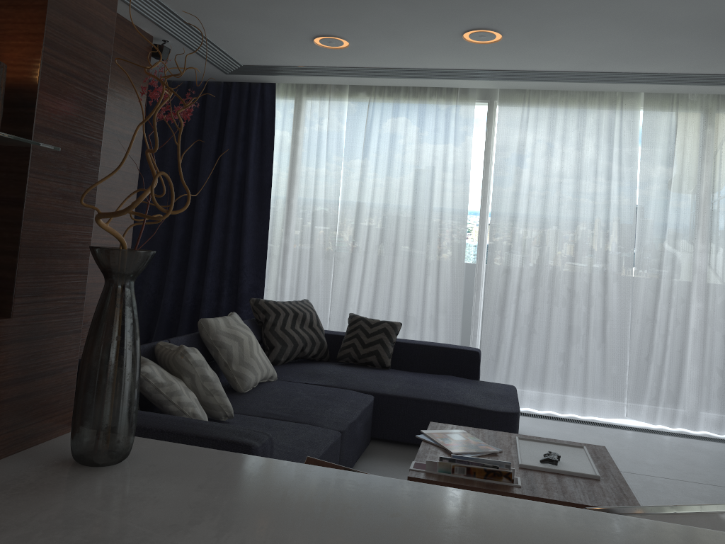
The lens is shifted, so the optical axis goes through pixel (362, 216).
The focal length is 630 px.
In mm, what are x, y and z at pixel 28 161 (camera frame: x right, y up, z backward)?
(-526, 87, -985)

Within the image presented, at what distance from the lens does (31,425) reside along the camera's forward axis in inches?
40.5

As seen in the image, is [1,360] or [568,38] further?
[568,38]

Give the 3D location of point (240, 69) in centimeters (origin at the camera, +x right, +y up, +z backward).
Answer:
(-101, 121, -515)

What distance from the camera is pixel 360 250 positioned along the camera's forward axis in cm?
538

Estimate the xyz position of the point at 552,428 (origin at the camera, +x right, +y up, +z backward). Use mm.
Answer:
(1346, -1506, -4428)

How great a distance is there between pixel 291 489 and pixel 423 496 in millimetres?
204

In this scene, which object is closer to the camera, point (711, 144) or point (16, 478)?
point (16, 478)

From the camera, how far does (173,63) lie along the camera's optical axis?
517 centimetres

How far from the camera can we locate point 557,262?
4962 millimetres

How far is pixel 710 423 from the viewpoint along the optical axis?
4668 millimetres

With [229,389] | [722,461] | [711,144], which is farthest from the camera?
[711,144]

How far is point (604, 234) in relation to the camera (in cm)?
488

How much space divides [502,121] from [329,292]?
204cm

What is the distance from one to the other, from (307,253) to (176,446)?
439 cm

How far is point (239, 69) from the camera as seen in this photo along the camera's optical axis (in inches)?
204

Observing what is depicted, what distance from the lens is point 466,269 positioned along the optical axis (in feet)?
17.3

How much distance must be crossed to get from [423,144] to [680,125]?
2008 mm

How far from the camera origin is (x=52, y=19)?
1.01 m

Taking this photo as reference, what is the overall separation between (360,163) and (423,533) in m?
4.70

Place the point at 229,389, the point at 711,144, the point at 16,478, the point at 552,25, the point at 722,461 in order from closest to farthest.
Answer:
1. the point at 16,478
2. the point at 229,389
3. the point at 552,25
4. the point at 722,461
5. the point at 711,144

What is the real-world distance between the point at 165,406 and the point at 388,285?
2996mm

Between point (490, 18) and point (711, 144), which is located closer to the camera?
point (490, 18)
